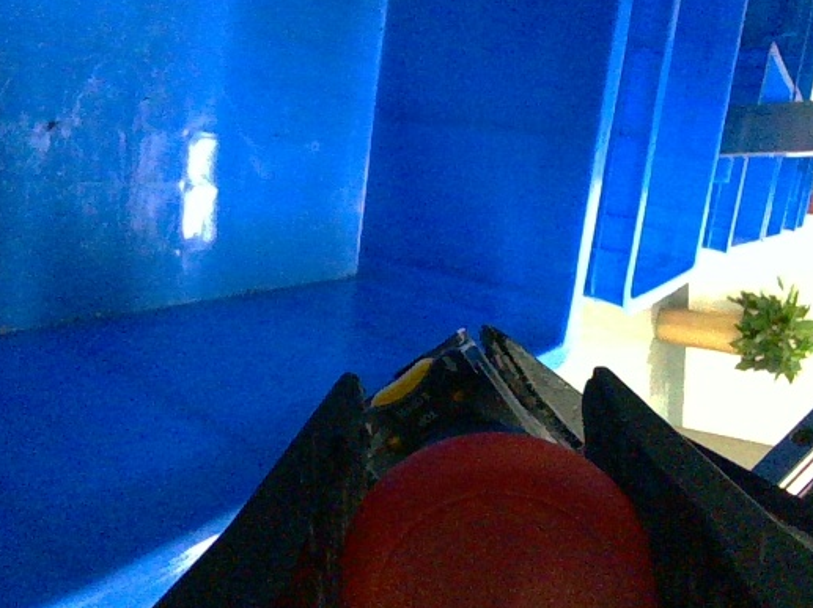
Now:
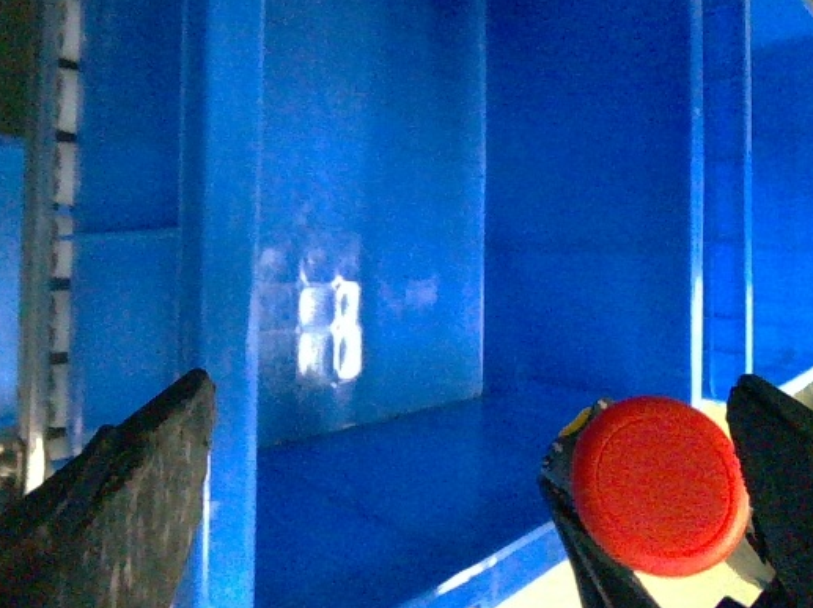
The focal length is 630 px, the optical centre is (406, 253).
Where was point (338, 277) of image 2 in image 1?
[189, 125]
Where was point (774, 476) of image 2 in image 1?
on the gripper
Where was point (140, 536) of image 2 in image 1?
on the gripper
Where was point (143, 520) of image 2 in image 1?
on the gripper
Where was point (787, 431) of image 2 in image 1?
on the gripper
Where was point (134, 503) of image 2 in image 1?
on the gripper
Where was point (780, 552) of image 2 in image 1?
on the gripper
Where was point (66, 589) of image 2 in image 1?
on the gripper
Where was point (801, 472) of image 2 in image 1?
on the gripper
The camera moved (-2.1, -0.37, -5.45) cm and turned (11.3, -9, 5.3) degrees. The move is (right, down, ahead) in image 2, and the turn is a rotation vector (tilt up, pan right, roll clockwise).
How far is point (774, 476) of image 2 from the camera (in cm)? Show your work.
In image 1: it moves with the camera, so can't triangulate
Depth by eye ≈ 8.8 cm
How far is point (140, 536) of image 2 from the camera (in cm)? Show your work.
In image 1: it moves with the camera, so can't triangulate
Depth by eye ≈ 7.7 cm
